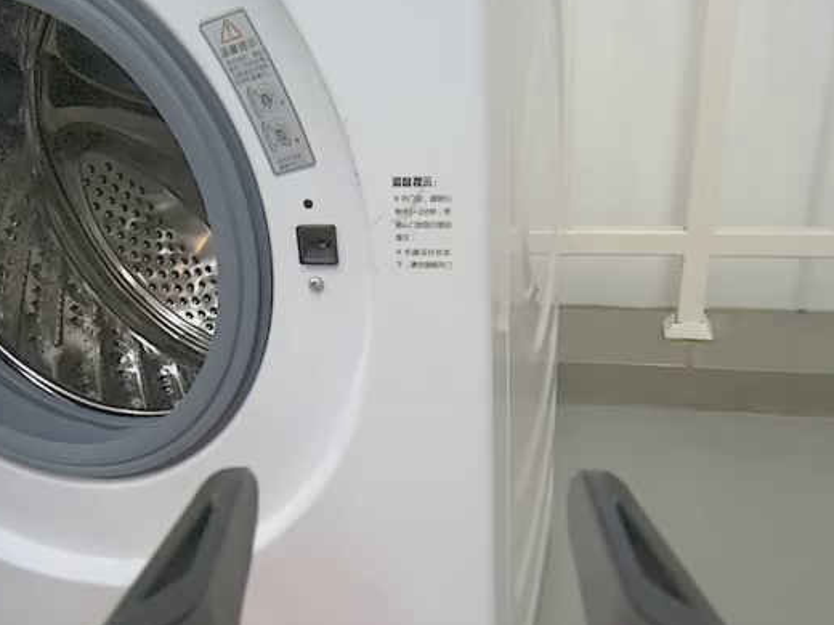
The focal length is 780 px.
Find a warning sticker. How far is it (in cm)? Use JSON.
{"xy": [228, 31], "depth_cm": 37.9}
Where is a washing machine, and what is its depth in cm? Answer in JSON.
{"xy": [13, 210], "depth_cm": 70.7}
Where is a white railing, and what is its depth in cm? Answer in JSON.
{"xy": [698, 242], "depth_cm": 107.1}
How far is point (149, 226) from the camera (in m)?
0.77
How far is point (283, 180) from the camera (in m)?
0.41
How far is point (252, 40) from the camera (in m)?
0.38
